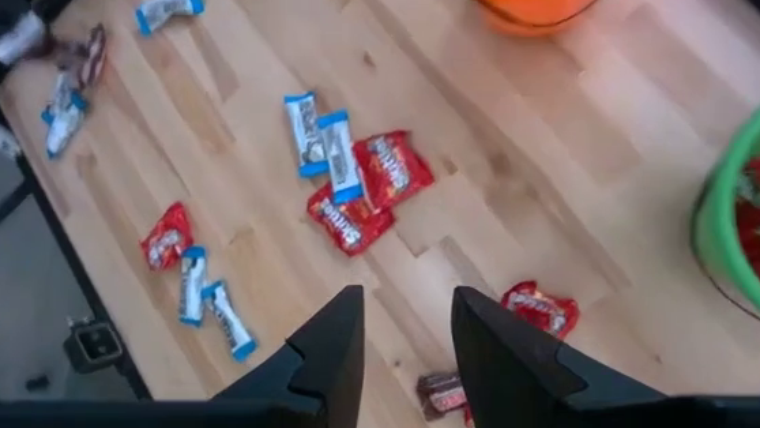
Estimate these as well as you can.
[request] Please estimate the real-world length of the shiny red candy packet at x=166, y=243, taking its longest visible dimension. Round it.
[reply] 7 centimetres
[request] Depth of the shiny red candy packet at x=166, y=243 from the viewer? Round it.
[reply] 52 centimetres
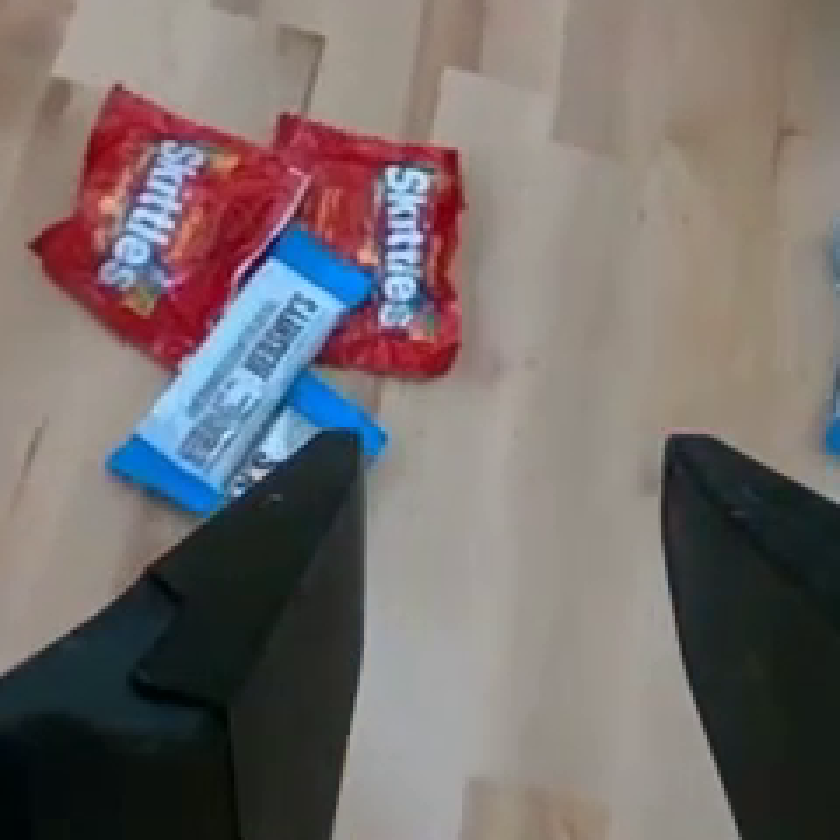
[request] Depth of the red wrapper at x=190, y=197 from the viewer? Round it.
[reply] 36 centimetres
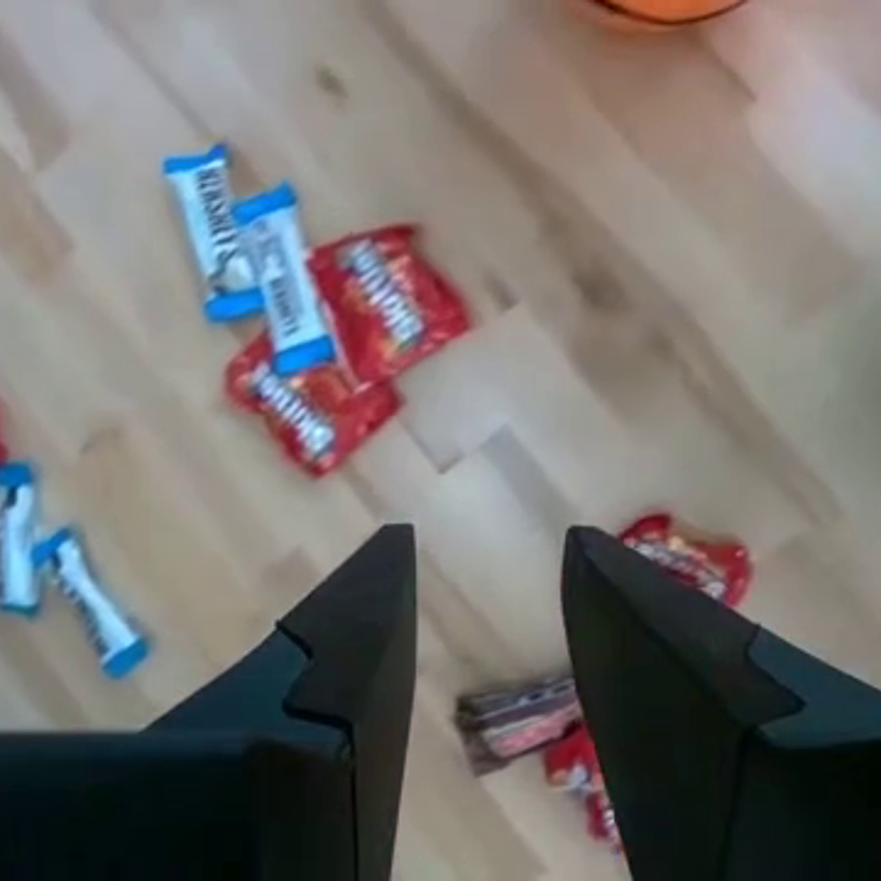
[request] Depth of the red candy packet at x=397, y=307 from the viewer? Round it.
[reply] 40 centimetres
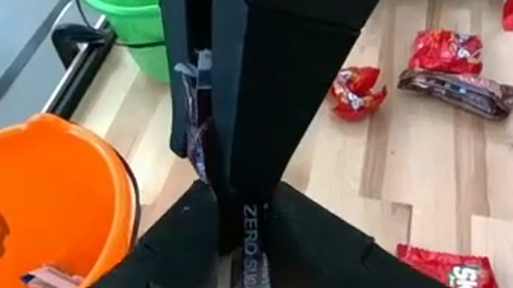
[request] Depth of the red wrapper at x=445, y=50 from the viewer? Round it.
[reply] 47 centimetres
